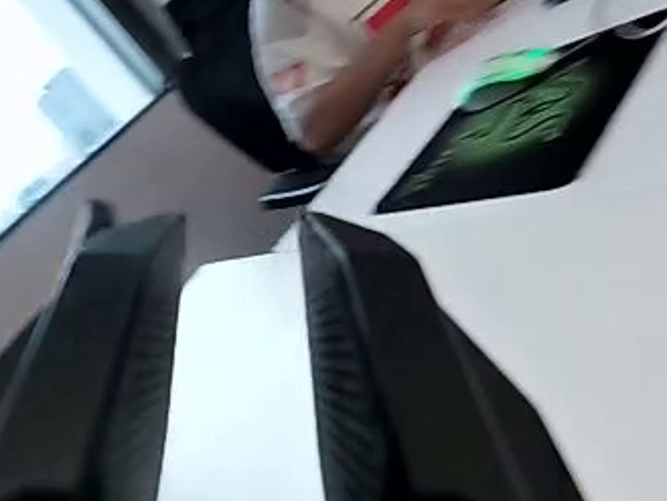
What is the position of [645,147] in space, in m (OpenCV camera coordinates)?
(0.222, -0.077, 0.490)

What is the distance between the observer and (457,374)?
67 mm

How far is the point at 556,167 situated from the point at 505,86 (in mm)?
215

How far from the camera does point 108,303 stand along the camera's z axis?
0.066 meters

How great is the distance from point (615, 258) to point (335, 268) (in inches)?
14.80

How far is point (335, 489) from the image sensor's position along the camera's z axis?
0.255 ft

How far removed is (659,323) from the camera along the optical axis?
0.352 m

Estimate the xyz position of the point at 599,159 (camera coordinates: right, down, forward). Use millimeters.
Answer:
(200, -72, 514)

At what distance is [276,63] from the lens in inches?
42.27

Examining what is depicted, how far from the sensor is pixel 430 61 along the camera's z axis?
1032mm

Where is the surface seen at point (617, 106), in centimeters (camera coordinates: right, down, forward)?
(23.5, -12.3, 56.3)

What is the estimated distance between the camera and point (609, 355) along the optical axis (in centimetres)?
35.5

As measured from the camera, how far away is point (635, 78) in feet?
1.909

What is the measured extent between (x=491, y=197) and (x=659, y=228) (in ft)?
0.559

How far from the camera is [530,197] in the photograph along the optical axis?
52.9 cm
